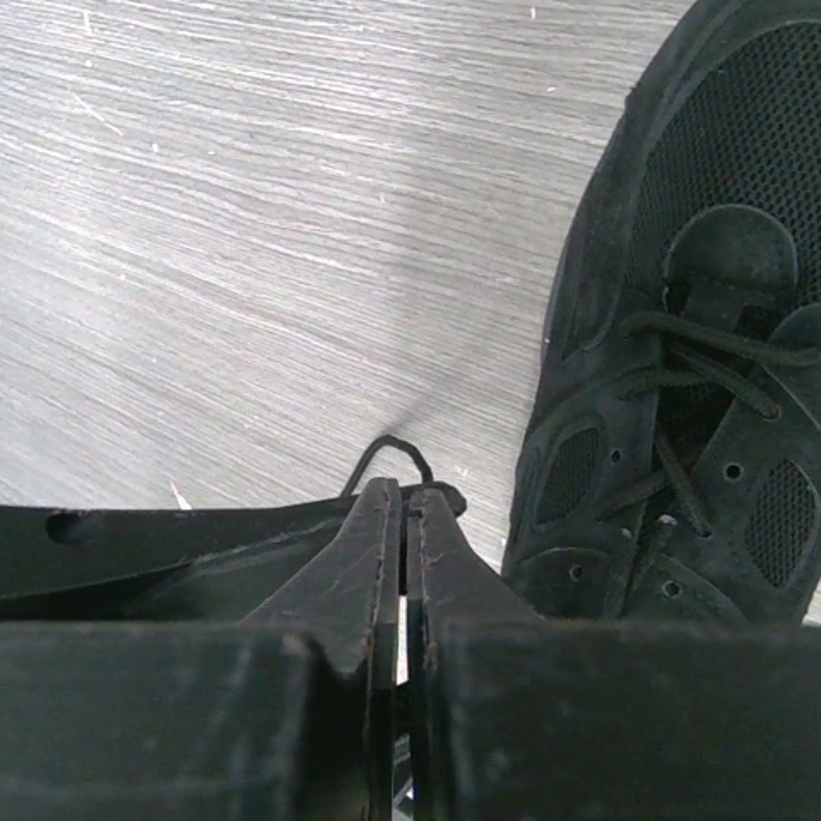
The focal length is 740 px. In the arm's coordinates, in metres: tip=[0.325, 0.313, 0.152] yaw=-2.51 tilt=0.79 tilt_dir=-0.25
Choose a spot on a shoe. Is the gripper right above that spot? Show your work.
Shoe: at (777, 223)
Going straight down, the gripper lands at: (545, 411)
Gap right in the image ≈ 0.053 m
Gap up in the image ≈ 0.053 m
Image right, in the arm's axes = (cos(yaw), sin(yaw)) = (cos(-2.51), sin(-2.51)) = (-0.807, -0.590)
Image up, in the arm's axes = (-sin(yaw), cos(yaw)) = (0.590, -0.807)
Move = gap right * image right + gap up * image up = 0.053 * (-0.807, -0.590) + 0.053 * (0.590, -0.807) = (-0.012, -0.074) m
New position = tip + move = (0.325, 0.313) + (-0.012, -0.074) = (0.313, 0.239) m
Distance to move = sqrt((-0.012)^2 + (-0.074)^2) = 0.075 m
Lined up (within 0.02 m)? 0.075 >= 0.02, so no
